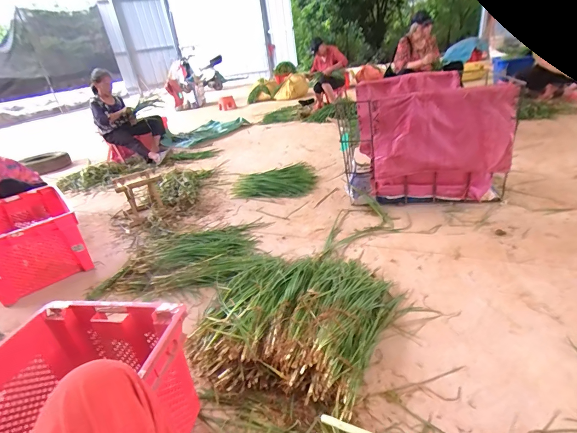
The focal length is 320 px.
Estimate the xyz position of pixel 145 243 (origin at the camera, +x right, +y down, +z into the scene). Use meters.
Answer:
(-0.776, 0.144, 1.756)

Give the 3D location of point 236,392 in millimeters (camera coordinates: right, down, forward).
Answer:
(-145, 488, 896)

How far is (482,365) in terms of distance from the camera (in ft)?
2.821

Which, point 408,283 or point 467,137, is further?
point 467,137

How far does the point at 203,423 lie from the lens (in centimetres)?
85.8

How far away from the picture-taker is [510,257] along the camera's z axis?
122.9 cm

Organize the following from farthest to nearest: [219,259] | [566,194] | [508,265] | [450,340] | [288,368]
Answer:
[566,194], [219,259], [508,265], [450,340], [288,368]

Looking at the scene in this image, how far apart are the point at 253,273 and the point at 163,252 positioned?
52.0 cm

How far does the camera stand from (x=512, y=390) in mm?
791

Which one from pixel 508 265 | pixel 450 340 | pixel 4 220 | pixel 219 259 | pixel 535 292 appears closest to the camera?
pixel 450 340

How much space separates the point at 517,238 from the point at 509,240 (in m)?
0.035

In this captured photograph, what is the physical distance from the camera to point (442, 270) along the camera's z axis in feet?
4.004

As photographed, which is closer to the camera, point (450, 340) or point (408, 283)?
point (450, 340)

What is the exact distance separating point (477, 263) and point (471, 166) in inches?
21.26

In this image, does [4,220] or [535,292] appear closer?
[535,292]

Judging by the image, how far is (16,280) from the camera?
1536mm

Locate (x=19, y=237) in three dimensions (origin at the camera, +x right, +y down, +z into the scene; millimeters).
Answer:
(-1199, 92, 1442)

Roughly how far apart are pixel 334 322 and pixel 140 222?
60.03 inches

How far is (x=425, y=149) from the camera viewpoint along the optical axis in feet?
5.009

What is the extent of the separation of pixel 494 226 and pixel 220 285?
47.64 inches

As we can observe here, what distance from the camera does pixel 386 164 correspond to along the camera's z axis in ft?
5.216

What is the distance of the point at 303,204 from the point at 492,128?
3.224 ft

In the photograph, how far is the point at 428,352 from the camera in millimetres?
929
